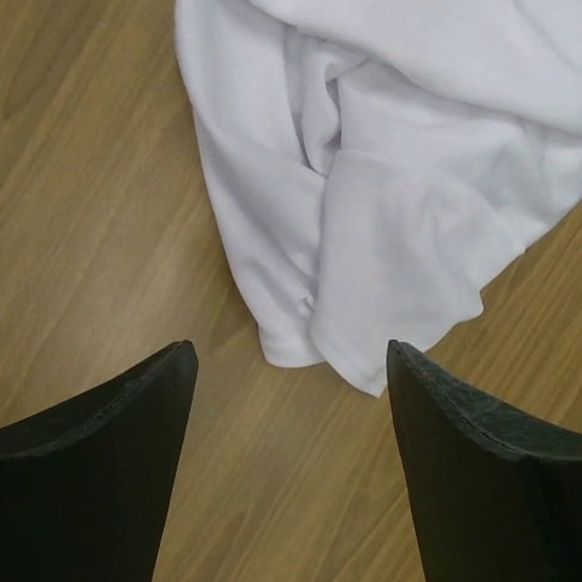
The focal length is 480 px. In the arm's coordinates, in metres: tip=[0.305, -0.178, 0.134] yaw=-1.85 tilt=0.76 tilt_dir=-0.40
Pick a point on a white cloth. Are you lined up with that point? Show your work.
White cloth: at (393, 146)
Spot straight below the gripper: (276, 302)
Offset right in the picture ≈ 0.058 m
Offset up in the picture ≈ 0.078 m
Picture right, in the arm's axes = (cos(yaw), sin(yaw)) = (cos(-1.85), sin(-1.85)) = (-0.276, -0.961)
Picture up, in the arm's axes = (-sin(yaw), cos(yaw)) = (0.961, -0.276)
Move = offset right × picture right + offset up × picture up = 0.058 × (-0.276, -0.961) + 0.078 × (0.961, -0.276) = (0.059, -0.077) m
Goal = tip + move = (0.305, -0.178) + (0.059, -0.077) = (0.364, -0.255) m
Length of the move = √(0.059² + (-0.077)²) = 0.097 m
Lined up (within 0.02 m)? 0.097 ≥ 0.02, so no
